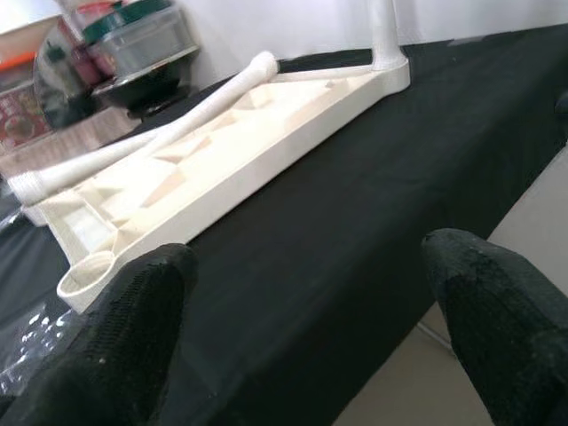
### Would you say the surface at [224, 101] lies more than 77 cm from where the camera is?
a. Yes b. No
b

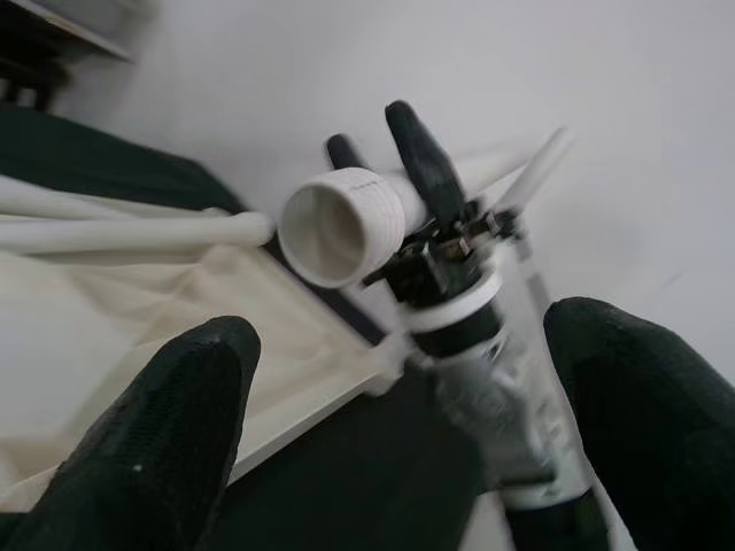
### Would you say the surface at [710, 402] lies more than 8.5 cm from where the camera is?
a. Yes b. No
b

